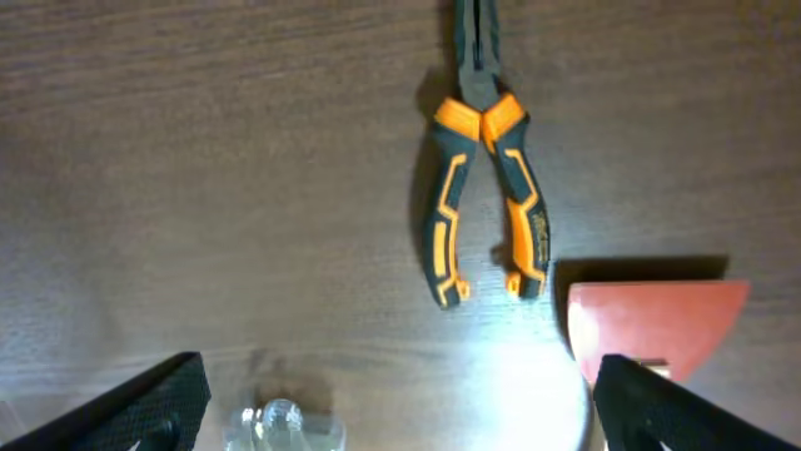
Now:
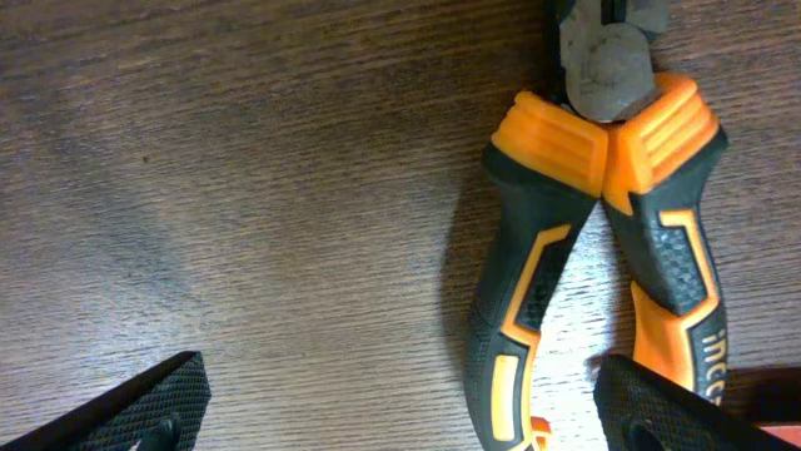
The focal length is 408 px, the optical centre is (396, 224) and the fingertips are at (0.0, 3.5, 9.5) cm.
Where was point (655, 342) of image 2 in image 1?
[515, 226]
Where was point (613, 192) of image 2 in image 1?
[485, 140]
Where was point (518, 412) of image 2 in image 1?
[448, 258]
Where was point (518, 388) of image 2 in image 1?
[447, 244]
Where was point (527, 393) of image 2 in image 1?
[452, 248]
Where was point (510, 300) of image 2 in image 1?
[441, 192]
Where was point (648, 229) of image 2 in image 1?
[501, 158]
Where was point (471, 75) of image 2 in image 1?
[424, 91]
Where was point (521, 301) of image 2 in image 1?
[447, 193]
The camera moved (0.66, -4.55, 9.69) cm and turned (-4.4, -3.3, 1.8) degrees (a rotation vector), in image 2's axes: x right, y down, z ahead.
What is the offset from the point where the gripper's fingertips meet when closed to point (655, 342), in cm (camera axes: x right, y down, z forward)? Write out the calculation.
Match in image 1: (515, 226)
Lens distortion: small
With the camera's turn undone = (515, 226) rotated by (4.4, 3.3, -1.8) degrees = (541, 190)
Disparity in y = 190 - 342 = -152 px
Pixels from centre = 190 - 224 = -34 px
Depth = (focal length * move down - pixels from centre * move ahead) / disparity = (408 * (-4.55) - (-34) * 9.69) / (-152) = (-1856.4 - (-329.46)) / (-152) = -1526.94 / (-152) = 10.0 cm
Right of the camera = (x - centre x) * depth / focal length = (655 - 396) * 10.0 / 408 = 6.3 cm
Down from the camera = (y - centre y) * depth / focal length = (342 - 224) * 10.0 / 408 = 2.9 cm
From the fingertips = (right, down, depth) - fingertips = (6.3, 2.9, 10.0) - (0.0, 3.5, 9.5) = (6.3, -0.6, 0.5) cm
Between the fingers? no
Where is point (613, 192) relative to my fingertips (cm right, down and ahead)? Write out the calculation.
Match in image 1: (485, 140)
Lens distortion: small
With the camera's turn undone = (485, 140) rotated by (4.4, 3.3, -1.8) degrees = (509, 102)
Disparity in x = 509 - 613 = -104 px
Pixels from centre = 509 - 396 = 113 px
Depth = (focal length * move right - pixels from centre * move ahead) / disparity = (408 * 0.66 - 113 * 9.69) / (-104) = (269.28 - 1094.97) / (-104) = -825.69 / (-104) = 7.9 cm
Right of the camera = (x - centre x) * depth / focal length = (613 - 396) * 7.9 / 408 = 4.2 cm
Down from the camera = (y - centre y) * depth / focal length = (192 - 224) * 7.9 / 408 = -0.6 cm
From the fingertips = (right, down, depth) - fingertips = (4.2, -0.6, 7.9) - (0.0, 3.5, 9.5) = (4.2, -4.1, -1.6) cm
Between the fingers? no
